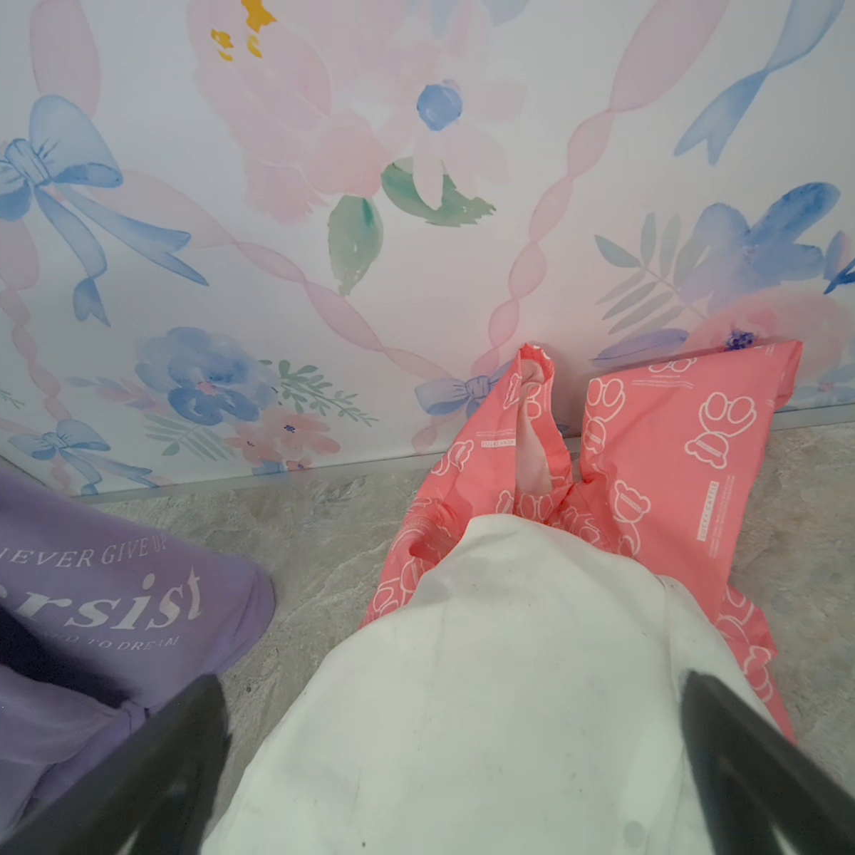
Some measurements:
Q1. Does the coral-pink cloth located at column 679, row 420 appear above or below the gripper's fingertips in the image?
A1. above

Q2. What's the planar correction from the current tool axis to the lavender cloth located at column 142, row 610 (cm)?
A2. left: 25, down: 21

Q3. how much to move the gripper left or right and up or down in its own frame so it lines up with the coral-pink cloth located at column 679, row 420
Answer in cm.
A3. right: 19, down: 8

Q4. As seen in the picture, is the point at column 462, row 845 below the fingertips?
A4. yes

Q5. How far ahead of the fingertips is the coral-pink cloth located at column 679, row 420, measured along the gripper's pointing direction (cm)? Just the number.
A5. 29

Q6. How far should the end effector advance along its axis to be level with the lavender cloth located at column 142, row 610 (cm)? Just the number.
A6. 23

